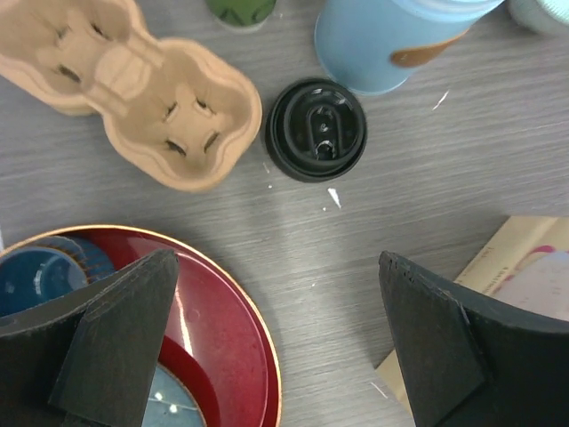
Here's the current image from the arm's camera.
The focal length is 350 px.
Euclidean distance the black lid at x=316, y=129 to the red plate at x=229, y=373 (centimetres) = 23.3
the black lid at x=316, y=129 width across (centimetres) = 8.4
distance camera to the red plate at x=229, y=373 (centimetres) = 32.1
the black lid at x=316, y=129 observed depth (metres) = 0.289
